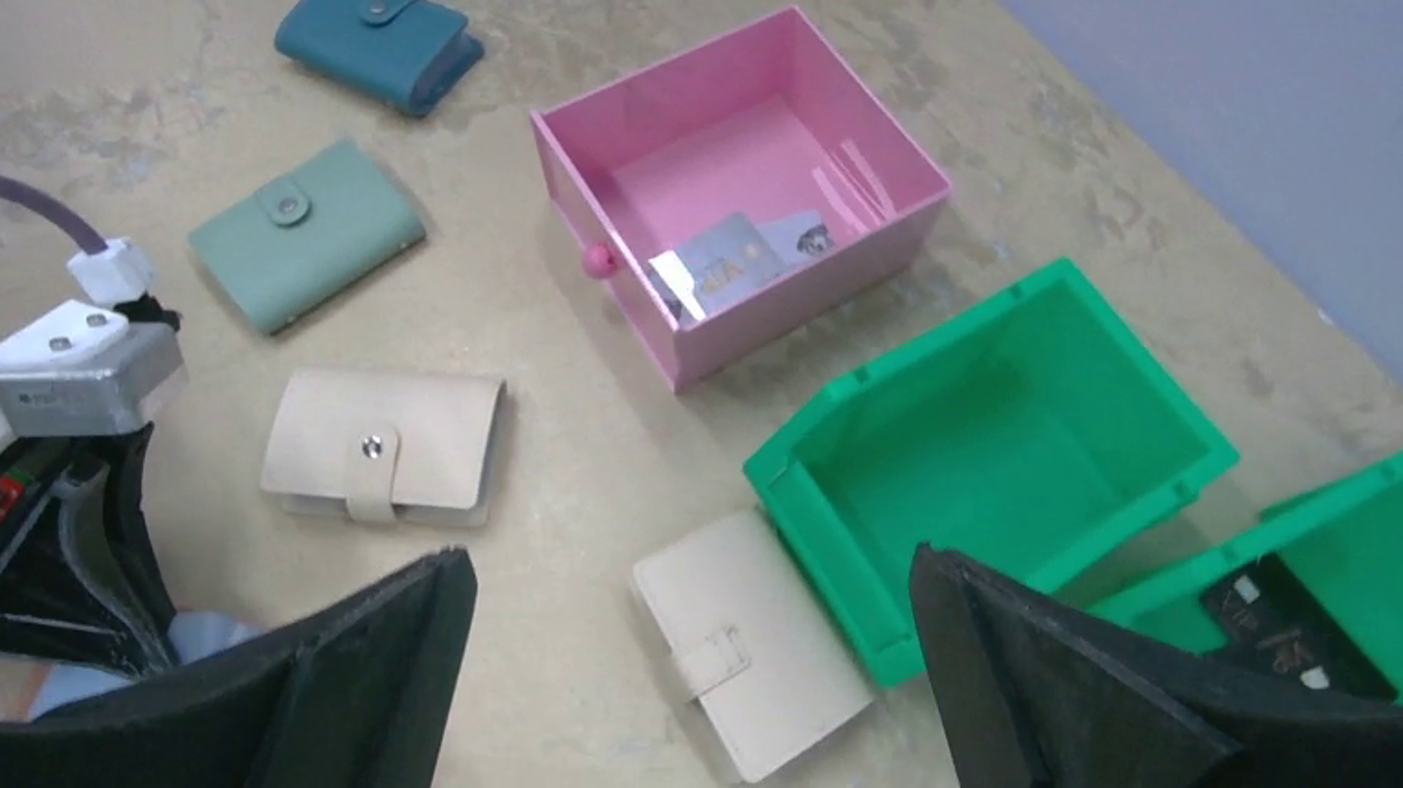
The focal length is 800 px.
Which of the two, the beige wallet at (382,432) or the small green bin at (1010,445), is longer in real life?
the small green bin

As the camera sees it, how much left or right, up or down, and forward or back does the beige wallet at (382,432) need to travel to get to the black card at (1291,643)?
right by 17.5 inches, down by 4.1 inches, forward by 0.1 inches

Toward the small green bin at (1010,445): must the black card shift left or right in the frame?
left

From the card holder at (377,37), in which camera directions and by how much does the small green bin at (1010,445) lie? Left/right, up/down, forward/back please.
right by 14.5 inches, down by 9.8 inches, back by 2.6 inches

